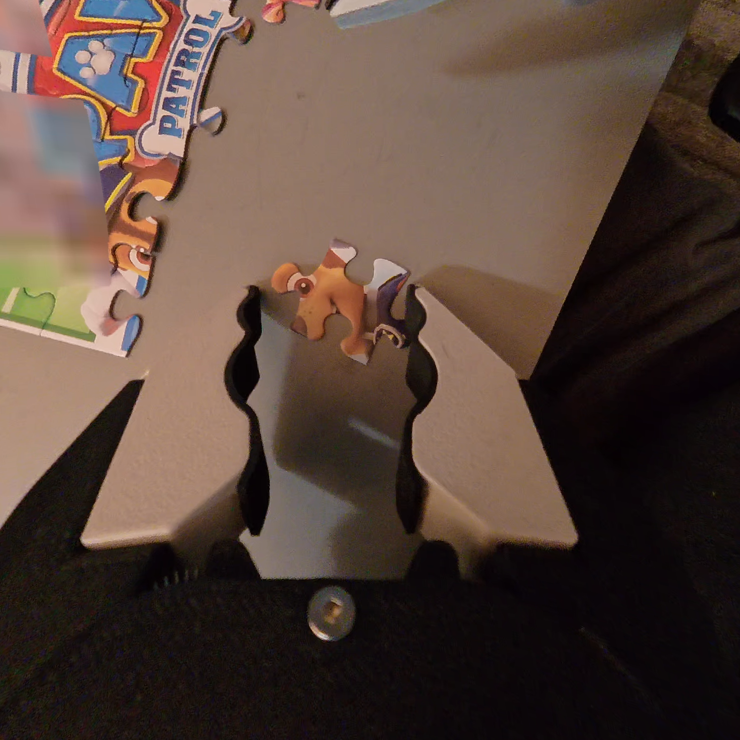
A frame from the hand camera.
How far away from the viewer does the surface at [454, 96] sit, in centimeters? around 15.7cm
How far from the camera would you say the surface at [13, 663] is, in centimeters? around 4.8cm
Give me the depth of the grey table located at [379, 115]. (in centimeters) around 15.4cm
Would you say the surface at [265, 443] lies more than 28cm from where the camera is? no
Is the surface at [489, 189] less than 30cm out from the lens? yes
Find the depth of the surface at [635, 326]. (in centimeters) around 21.7cm
